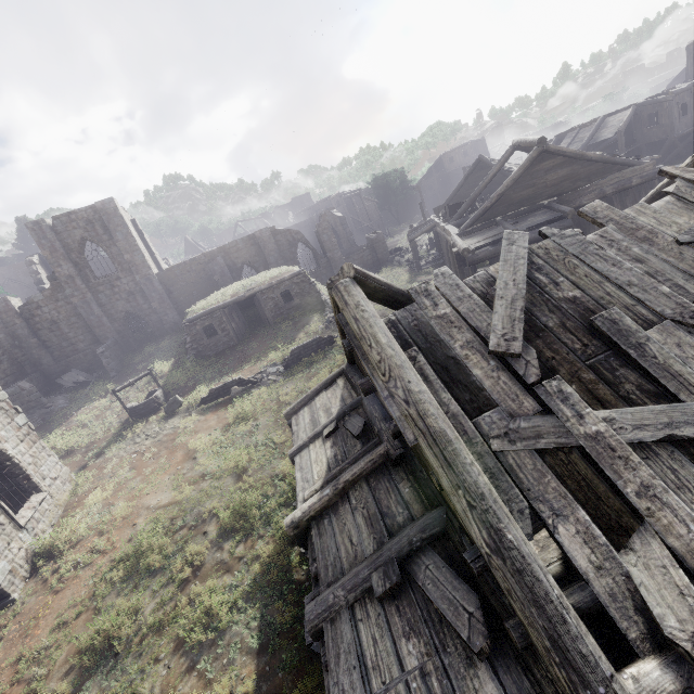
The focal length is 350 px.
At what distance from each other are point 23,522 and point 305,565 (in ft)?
34.6

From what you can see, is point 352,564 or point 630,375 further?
point 352,564

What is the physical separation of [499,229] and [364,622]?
54.5 ft

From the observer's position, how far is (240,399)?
1697 centimetres

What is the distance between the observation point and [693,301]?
4316mm

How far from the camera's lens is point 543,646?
281cm

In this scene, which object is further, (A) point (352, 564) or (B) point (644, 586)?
(A) point (352, 564)

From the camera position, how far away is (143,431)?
17812mm

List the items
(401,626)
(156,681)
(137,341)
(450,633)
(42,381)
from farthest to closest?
(137,341)
(42,381)
(156,681)
(401,626)
(450,633)

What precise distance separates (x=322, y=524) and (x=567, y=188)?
60.8ft

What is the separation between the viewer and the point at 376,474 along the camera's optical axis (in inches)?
245

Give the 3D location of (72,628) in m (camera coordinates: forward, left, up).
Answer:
(9.09, 7.20, -7.37)

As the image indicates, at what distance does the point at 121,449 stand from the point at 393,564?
17.2m

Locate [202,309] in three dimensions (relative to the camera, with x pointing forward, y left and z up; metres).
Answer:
(22.67, 9.46, 2.44)

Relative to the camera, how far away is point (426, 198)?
6656cm

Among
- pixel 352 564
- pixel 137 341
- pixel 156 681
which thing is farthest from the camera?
pixel 137 341

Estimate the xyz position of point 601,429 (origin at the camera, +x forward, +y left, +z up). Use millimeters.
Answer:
(3670, -2689, -877)

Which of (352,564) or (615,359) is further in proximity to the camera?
(352,564)

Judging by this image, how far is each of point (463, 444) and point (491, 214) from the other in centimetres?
1671

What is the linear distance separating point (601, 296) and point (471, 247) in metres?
12.4

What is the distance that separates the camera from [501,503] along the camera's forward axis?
3434 millimetres

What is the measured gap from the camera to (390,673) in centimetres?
371

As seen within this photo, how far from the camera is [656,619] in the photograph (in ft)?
9.10
